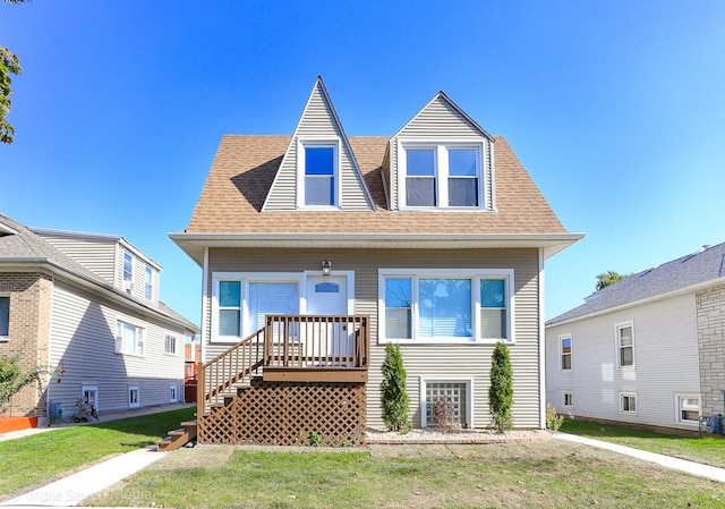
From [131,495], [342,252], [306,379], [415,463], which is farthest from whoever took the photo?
[342,252]

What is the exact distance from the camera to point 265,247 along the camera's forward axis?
12.1 meters

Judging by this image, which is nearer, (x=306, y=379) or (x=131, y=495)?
(x=131, y=495)

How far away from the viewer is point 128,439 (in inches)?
443

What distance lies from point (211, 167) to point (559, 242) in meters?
8.27

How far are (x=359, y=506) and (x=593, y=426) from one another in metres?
12.9

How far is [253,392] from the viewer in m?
10.3

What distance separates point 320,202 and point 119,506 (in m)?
7.87

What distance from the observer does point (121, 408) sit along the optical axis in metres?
18.9

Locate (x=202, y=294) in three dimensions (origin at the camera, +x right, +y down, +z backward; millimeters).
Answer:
(-3305, 817, -11883)

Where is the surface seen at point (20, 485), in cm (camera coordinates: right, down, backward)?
(-411, 278, -693)

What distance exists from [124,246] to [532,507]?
1705 centimetres

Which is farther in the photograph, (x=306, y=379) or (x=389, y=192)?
(x=389, y=192)

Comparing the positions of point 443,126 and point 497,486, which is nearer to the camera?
point 497,486

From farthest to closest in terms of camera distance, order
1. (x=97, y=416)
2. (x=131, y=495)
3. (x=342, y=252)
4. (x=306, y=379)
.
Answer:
(x=97, y=416)
(x=342, y=252)
(x=306, y=379)
(x=131, y=495)

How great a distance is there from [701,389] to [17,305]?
16286mm

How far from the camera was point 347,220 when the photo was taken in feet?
40.4

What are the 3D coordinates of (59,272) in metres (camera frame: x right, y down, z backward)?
(-7.48, 0.45, -14.23)

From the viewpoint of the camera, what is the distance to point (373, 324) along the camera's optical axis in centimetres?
1199

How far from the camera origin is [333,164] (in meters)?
12.9

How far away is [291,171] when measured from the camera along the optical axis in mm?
12805

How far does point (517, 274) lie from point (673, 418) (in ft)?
21.1

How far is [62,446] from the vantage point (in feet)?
33.1
